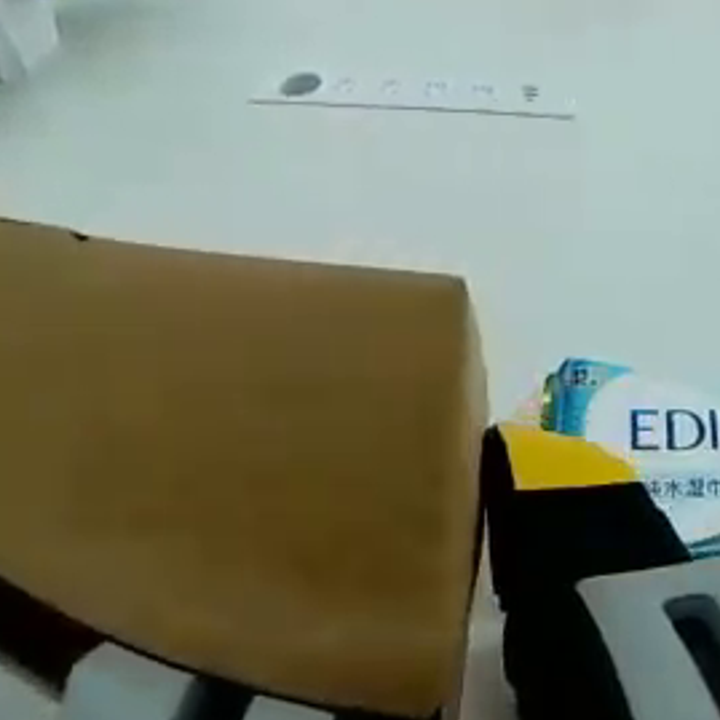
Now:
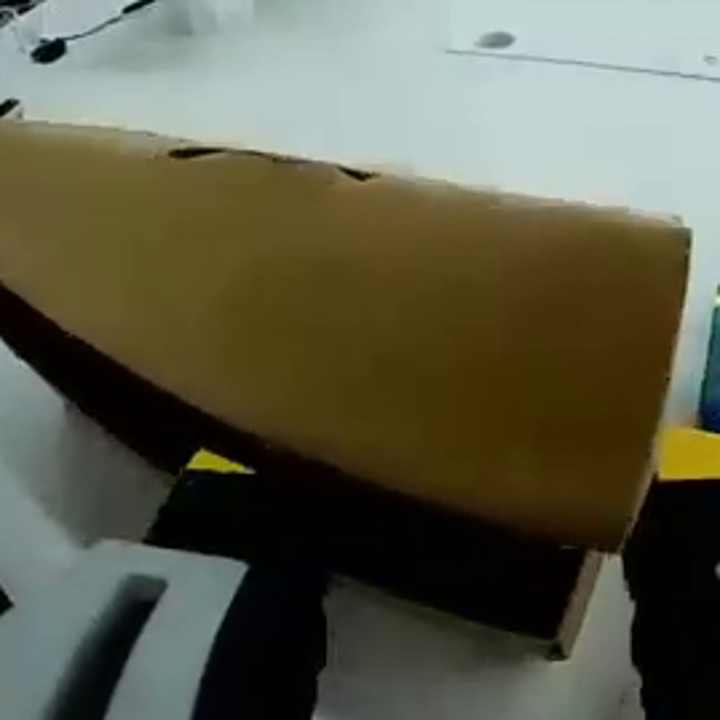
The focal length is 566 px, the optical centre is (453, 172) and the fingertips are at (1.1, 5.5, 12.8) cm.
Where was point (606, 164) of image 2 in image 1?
[410, 221]
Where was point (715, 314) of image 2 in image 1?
[543, 419]
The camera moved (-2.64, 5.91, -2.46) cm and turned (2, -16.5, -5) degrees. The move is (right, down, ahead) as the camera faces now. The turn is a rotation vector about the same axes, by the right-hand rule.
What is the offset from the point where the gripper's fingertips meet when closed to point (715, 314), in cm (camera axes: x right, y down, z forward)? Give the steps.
Match in image 1: (543, 419)
Lens distortion: noticeable, but triangulation still works here
With the camera's turn undone = (543, 419) rotated by (-2, 16.5, 5) degrees = (700, 482)
Parallax in y = 482 - 314 = 168 px
Pixels from centre = 482 - 172 = 310 px
Depth = (focal length × move down - pixels from centre × move ahead) / parallax = (566 × 5.91 - 310 × (-2.46)) / 168 = (3345.06 - (-762.6)) / 168 = 4107.66 / 168 = 24.5 cm
Right of the camera ≈ 12.6 cm
Down from the camera ≈ 6.8 cm
Offset = (right, down, depth) - fingertips = (12.6, 6.8, 24.5) - (1.1, 5.5, 12.8) = (11.5, 1.3, 11.7) cm
Between the fingers? no
